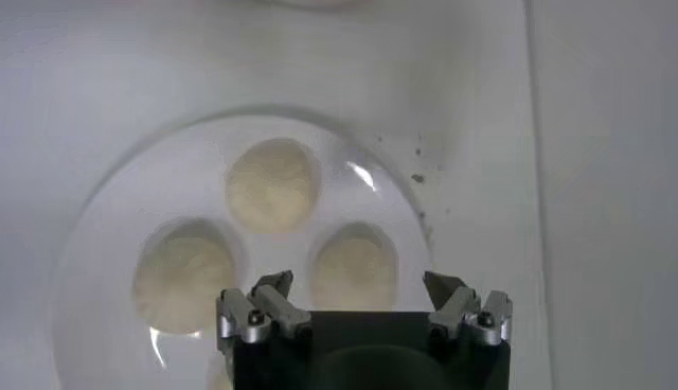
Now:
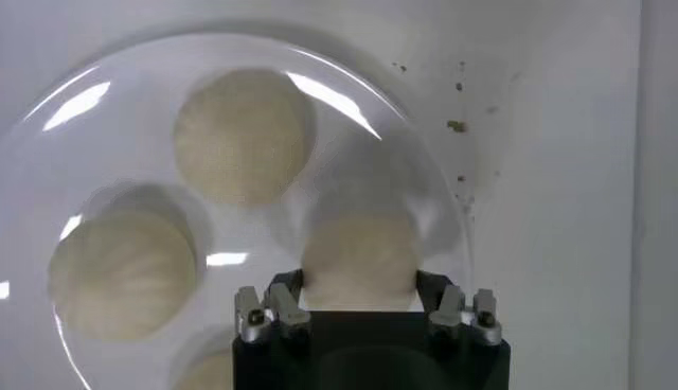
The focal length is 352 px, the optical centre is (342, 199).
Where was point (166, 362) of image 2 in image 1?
[209, 357]
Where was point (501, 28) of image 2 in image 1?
[443, 113]
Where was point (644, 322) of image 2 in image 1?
[556, 316]
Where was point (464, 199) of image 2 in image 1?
[426, 229]
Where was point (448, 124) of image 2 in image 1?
[412, 177]
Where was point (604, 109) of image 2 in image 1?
[514, 166]
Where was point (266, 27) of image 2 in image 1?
[287, 110]
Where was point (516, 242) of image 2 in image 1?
[464, 259]
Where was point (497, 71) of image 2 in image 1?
[443, 141]
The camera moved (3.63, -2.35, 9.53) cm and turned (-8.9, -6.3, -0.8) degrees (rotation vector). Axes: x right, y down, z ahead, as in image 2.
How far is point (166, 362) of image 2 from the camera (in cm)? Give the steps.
Match in image 1: (209, 357)
Lens distortion: small
Corrected for the turn = (209, 357) rotated by (8.9, 6.3, 0.8) degrees = (256, 290)
Parallax in x = 256 - 166 = 90 px
Pixels from centre = 256 - 342 = -86 px
Depth = (focal length · move right - pixels from centre · move ahead) / parallax = (352 · 3.63 - (-86) · 9.53) / 90 = (1277.76 - (-819.58)) / 90 = 2097.34 / 90 = 23.3 cm
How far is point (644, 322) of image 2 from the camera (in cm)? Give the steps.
Match in image 1: (556, 316)
Lens distortion: small
Corrected for the turn = (556, 316) rotated by (8.9, 6.3, 0.8) degrees = (601, 268)
Parallax in y = 268 - 322 = -54 px
Pixels from centre = 268 - 199 = 69 px
Depth = (focal length · move down - pixels from centre · move ahead) / parallax = (352 · (-2.35) - 69 · 9.53) / (-54) = (-827.2 - 657.57) / (-54) = -1484.77 / (-54) = 27.5 cm
